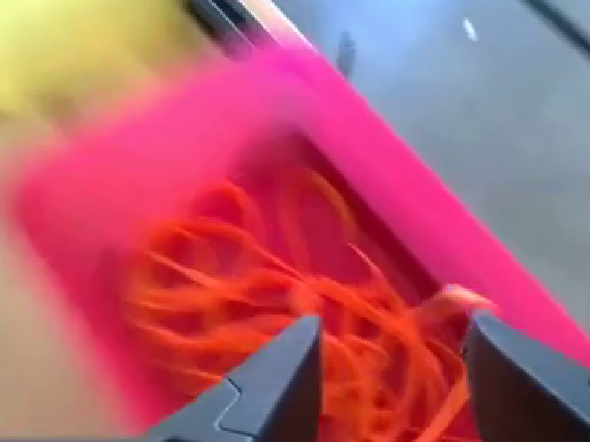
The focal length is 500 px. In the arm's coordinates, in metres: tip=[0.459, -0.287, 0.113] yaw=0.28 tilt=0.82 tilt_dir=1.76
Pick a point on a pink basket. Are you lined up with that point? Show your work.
Pink basket: pixel (268, 113)
Where the gripper would land if lowered straight down: (359, 397)
Gap right in the picture ≈ -0.042 m
Gap up in the picture ≈ 0.120 m
Picture right, in the arm's axes = (cos(yaw), sin(yaw)) = (cos(0.28), sin(0.28)) = (0.961, 0.276)
Picture up, in the arm's axes = (-sin(yaw), cos(yaw)) = (-0.276, 0.961)
Move = gap right × picture right + gap up × picture up = -0.042 × (0.961, 0.276) + 0.120 × (-0.276, 0.961) = (-0.073, 0.104) m
Goal = tip + move = (0.459, -0.287) + (-0.073, 0.104) = (0.386, -0.183) m
Length of the move = √((-0.073)² + 0.104²) = 0.127 m
Lined up (within 0.02 m)? 0.127 ≥ 0.02, so no
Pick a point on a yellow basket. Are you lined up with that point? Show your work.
Yellow basket: pixel (32, 37)
Where the gripper would land if lowered straight down: (359, 397)
Gap right in the picture ≈ -0.167 m
Gap up in the picture ≈ 0.175 m
Picture right, in the arm's axes = (cos(yaw), sin(yaw)) = (cos(0.28), sin(0.28)) = (0.961, 0.276)
Picture up, in the arm's axes = (-sin(yaw), cos(yaw)) = (-0.276, 0.961)
Move = gap right × picture right + gap up × picture up = -0.167 × (0.961, 0.276) + 0.175 × (-0.276, 0.961) = (-0.209, 0.122) m
Goal = tip + move = (0.459, -0.287) + (-0.209, 0.122) = (0.250, -0.165) m
Length of the move = √((-0.209)² + 0.122²) = 0.242 m
Lined up (within 0.02 m)? 0.242 ≥ 0.02, so no
